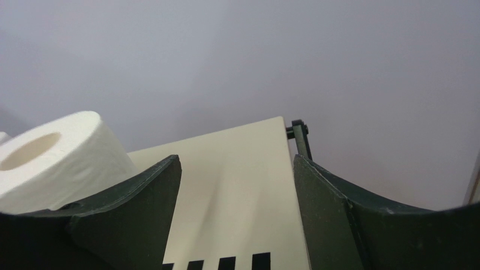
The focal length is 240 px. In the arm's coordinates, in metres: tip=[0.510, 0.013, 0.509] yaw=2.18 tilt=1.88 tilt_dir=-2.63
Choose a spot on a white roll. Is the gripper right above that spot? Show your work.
White roll: pixel (54, 160)
Spot straight below the gripper: (259, 221)
Error right in the image ≈ -0.099 m
Error up in the image ≈ -0.008 m (measured in the arm's xy plane; from this camera angle, the point appears above the landing spot)
Image right, in the arm's axes = (cos(yaw), sin(yaw)) = (cos(2.18), sin(2.18)) = (-0.572, 0.820)
Image up, in the arm's axes = (-sin(yaw), cos(yaw)) = (-0.820, -0.572)
Move = error right * image right + error up * image up = -0.099 * (-0.572, 0.820) + (-0.008) * (-0.820, -0.572) = (0.063, -0.077) m
New position = tip + move = (0.510, 0.013) + (0.063, -0.077) = (0.573, -0.064) m
Distance to move = sqrt(0.063^2 + (-0.077)^2) = 0.099 m
Lined up (within 0.02 m)? 0.099 >= 0.02, so no
